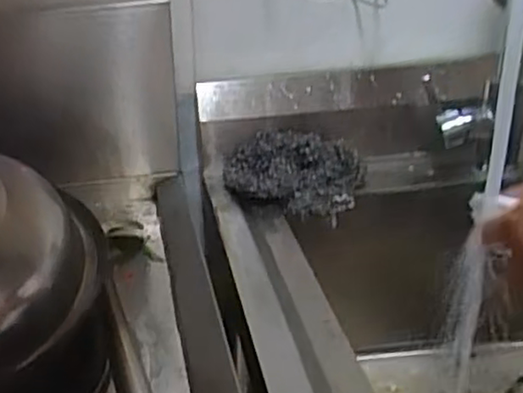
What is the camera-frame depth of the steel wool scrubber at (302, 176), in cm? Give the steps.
Edges: (228, 155), (358, 193)
True size across the line of sight ≈ 15.6 cm
Apparent size = √((358 - 228)² + (193 - 155)²) = 135 px
Focal length ≈ 670 px
Distance from the camera = focal length · true size / apparent size = 670 · 15.6 / 135 = 77.4 cm
